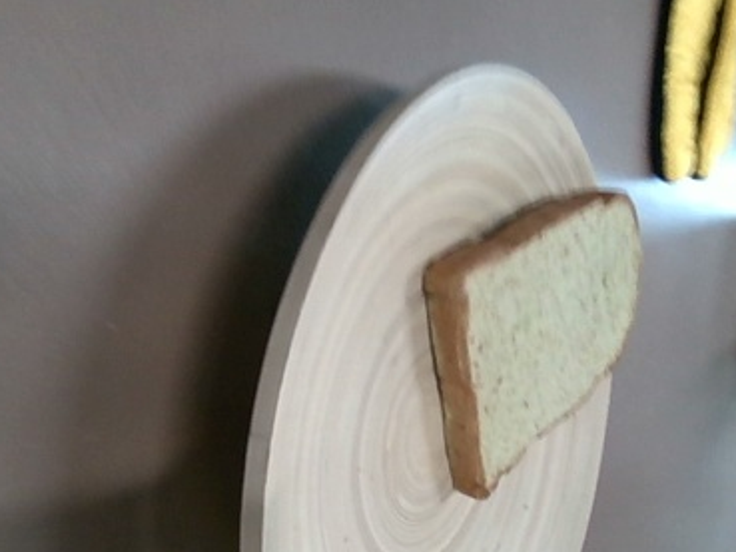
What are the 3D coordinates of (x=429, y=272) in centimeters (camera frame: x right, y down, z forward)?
(2.5, -0.1, 31.9)

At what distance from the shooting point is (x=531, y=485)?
41.9 centimetres

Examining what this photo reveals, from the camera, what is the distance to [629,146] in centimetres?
60.6

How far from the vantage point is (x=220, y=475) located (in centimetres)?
25.0

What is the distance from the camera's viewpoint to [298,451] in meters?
0.238

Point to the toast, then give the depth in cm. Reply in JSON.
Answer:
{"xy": [547, 337], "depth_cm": 37.0}

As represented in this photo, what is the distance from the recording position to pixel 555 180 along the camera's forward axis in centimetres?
38.2

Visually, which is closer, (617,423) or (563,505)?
(563,505)

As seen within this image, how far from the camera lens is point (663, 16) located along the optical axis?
65.5cm

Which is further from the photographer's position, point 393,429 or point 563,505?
point 563,505

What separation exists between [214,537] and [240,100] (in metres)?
0.142

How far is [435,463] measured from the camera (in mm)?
348

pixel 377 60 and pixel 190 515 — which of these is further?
pixel 377 60

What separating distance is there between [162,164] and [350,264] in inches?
2.68

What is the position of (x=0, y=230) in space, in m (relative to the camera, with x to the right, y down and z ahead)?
(-0.088, -0.011, 0.182)

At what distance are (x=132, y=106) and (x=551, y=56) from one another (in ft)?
1.027

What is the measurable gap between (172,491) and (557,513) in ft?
0.903

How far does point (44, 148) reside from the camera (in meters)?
0.192
